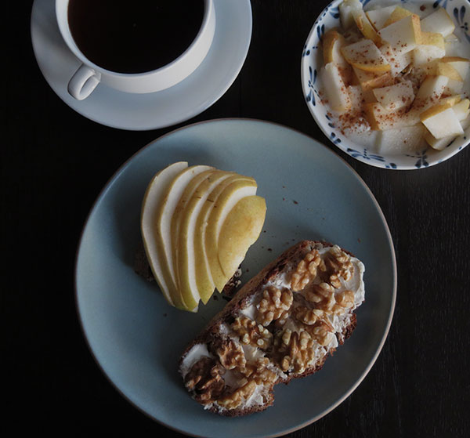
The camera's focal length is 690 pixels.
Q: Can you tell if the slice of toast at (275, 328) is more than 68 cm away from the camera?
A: Nope
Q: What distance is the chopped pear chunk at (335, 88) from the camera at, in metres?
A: Around 0.473 m
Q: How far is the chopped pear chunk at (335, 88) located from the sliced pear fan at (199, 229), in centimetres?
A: Around 13.5 cm
